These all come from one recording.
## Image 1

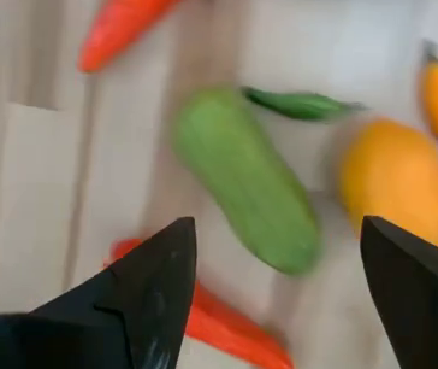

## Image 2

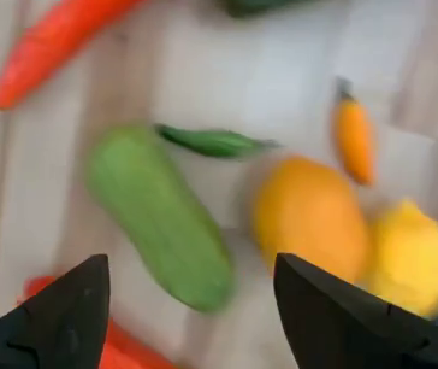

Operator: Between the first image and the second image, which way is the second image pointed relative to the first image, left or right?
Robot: right
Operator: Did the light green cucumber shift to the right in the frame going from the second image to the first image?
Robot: yes
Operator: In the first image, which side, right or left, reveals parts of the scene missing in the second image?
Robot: left
